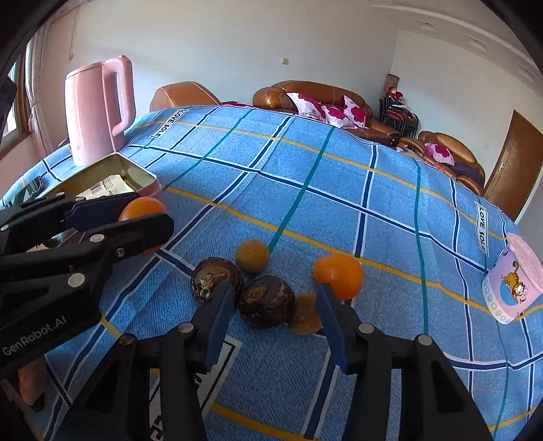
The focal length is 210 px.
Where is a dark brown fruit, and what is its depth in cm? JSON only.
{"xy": [266, 304], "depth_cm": 11.6}
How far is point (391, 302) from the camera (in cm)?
15.0
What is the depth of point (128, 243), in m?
0.08
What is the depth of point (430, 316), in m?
0.14
